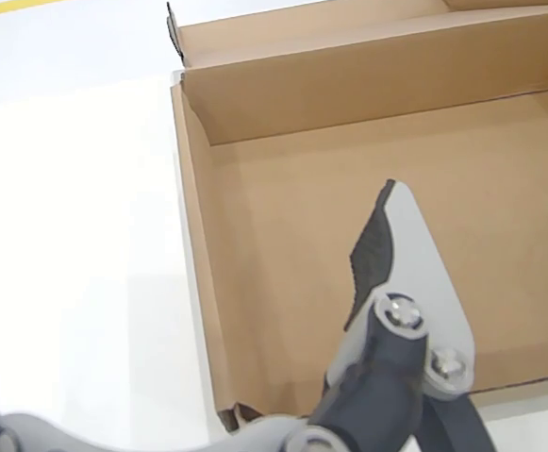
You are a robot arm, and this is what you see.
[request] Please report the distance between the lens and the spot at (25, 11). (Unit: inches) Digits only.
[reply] 64.4
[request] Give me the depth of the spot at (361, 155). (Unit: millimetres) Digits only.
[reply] 353
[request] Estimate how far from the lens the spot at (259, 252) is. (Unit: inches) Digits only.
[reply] 12.0
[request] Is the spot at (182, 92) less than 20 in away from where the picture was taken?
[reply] Yes
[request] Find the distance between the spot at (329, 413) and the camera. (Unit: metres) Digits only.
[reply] 0.077
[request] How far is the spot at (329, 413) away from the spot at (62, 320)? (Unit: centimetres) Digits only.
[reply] 24.6
